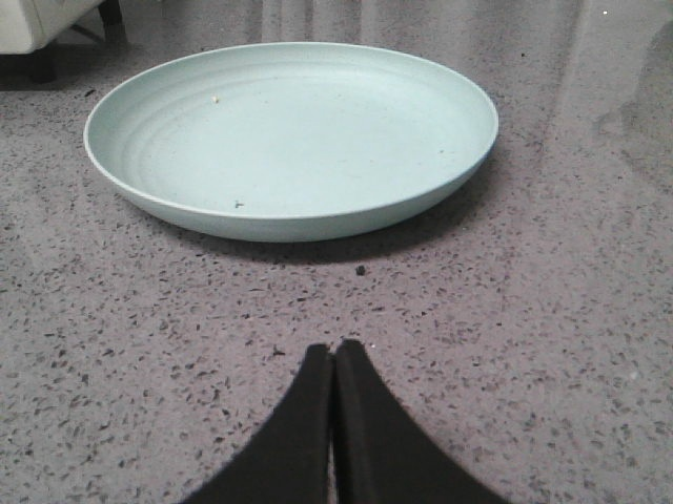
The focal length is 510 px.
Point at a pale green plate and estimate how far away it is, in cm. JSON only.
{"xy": [289, 132], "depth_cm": 29.0}
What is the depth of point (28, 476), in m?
0.138
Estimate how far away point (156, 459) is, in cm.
14.2
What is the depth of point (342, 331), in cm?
17.8
